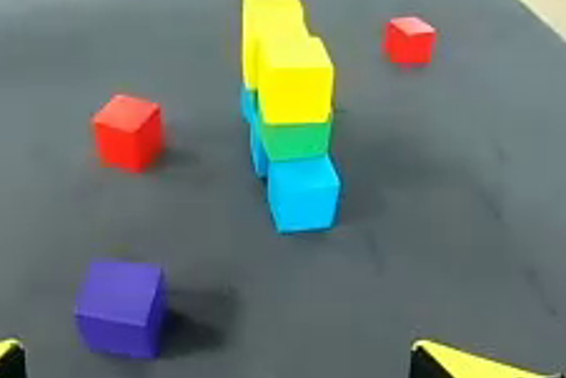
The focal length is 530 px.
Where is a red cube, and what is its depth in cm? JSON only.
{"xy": [128, 126], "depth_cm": 29.0}
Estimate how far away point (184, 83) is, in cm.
38.1
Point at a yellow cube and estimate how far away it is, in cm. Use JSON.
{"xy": [296, 63], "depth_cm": 22.6}
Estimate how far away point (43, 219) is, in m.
0.275
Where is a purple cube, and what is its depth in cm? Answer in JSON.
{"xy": [123, 294], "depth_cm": 20.3}
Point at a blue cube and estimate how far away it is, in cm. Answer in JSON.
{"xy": [306, 183], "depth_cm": 25.6}
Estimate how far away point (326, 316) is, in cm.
23.1
